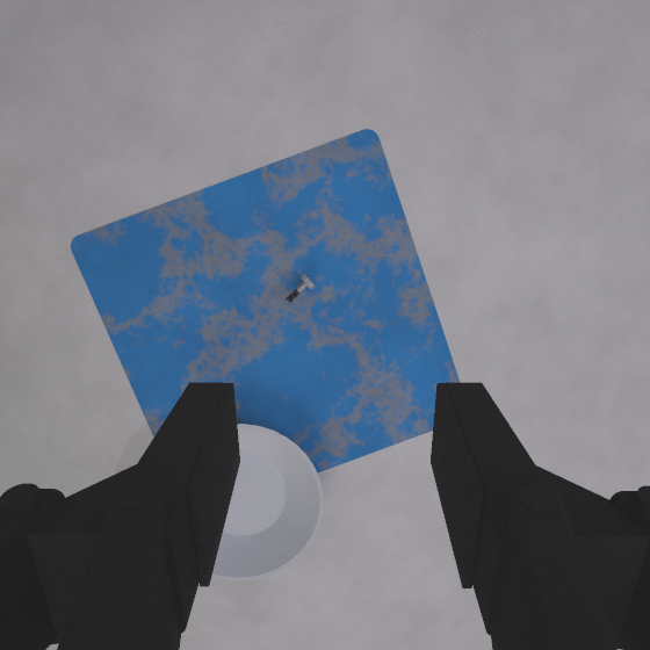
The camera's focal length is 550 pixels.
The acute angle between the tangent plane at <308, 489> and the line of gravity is 56 degrees.
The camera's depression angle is 80 degrees.
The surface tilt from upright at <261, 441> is 56 degrees.
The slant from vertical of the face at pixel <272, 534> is 60 degrees.
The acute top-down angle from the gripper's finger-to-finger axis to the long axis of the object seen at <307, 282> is 43 degrees.
